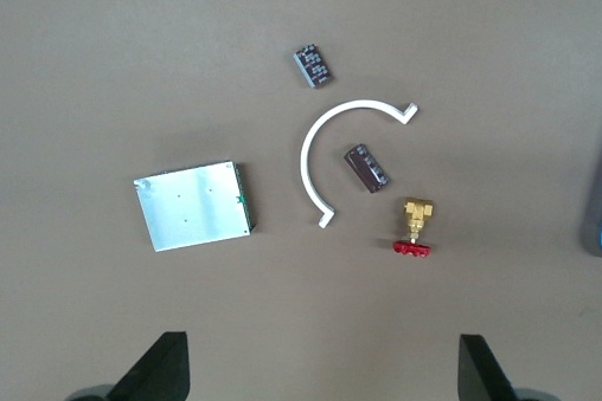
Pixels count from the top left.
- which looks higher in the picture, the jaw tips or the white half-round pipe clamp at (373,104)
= the white half-round pipe clamp at (373,104)
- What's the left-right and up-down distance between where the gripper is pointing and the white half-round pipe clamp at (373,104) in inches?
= right: 1.5, up: 5.0
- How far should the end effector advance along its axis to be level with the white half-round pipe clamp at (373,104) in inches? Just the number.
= 16.9
